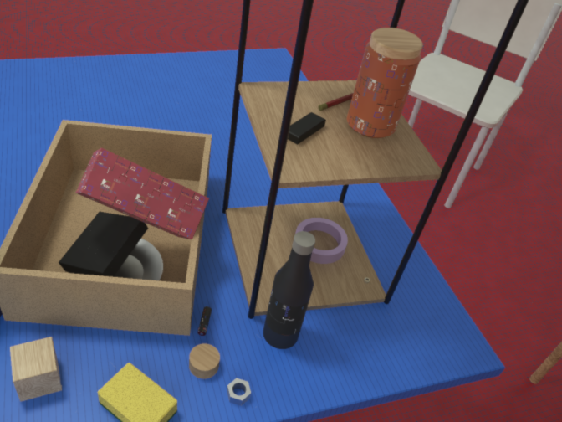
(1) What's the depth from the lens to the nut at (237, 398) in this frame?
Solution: About 80.1 cm.
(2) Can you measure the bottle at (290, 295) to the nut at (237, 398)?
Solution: About 17.2 cm.
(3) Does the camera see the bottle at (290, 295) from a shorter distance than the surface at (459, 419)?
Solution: Yes.
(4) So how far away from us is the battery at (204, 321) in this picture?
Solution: About 89.3 cm.
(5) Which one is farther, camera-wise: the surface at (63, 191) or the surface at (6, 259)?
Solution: The surface at (63, 191).
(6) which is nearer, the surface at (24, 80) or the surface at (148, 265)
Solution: The surface at (148, 265).
